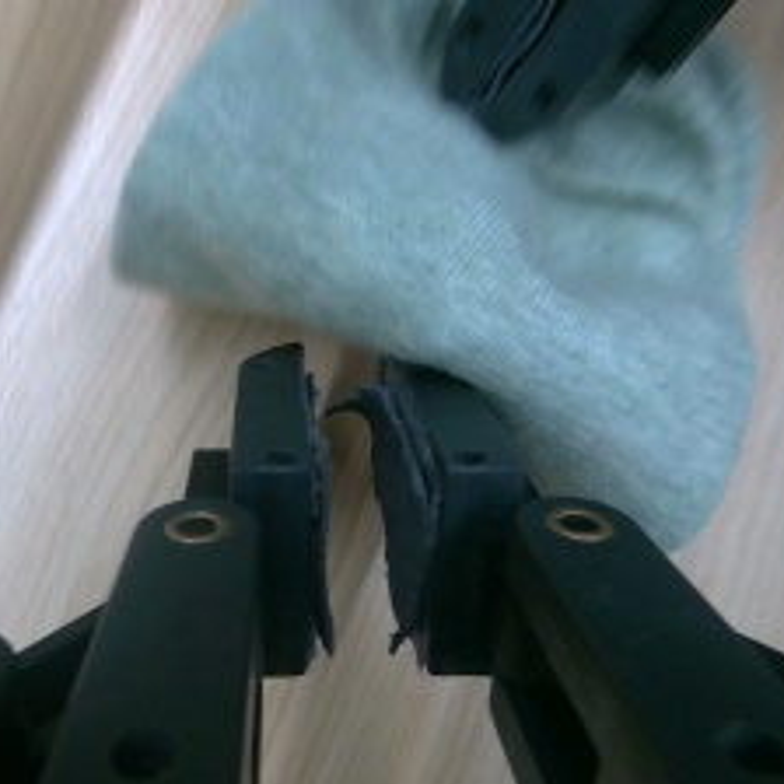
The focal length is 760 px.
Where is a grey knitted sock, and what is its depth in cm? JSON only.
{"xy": [523, 264], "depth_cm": 7.8}
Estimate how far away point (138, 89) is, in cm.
12.4
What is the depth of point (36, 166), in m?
0.12
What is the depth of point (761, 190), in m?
0.12
